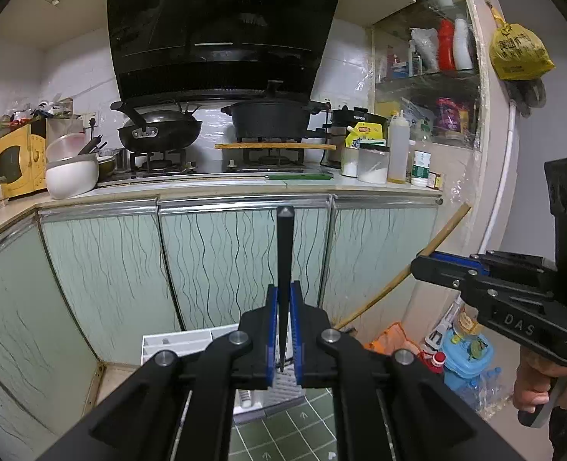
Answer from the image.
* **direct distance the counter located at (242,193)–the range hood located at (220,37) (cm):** 68.2
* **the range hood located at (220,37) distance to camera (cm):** 66.6
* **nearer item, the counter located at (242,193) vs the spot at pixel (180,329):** counter located at (242,193)
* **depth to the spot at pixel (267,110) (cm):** 70.6
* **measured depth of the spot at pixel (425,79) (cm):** 70.2
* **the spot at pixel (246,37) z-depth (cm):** 68.2
